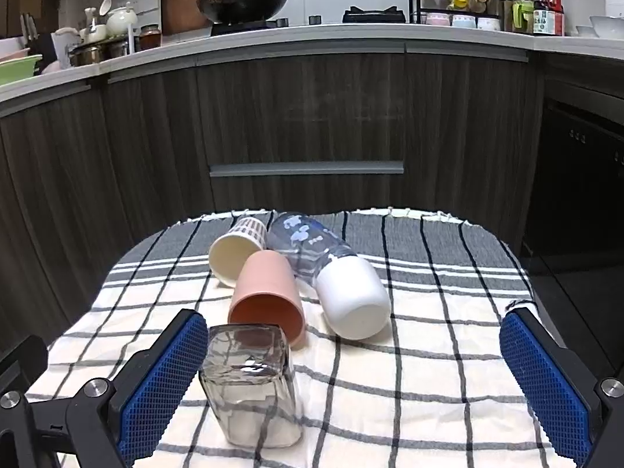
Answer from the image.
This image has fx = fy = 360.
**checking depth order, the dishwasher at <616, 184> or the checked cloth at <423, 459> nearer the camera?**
The checked cloth

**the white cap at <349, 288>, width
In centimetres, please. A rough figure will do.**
Around 6 cm

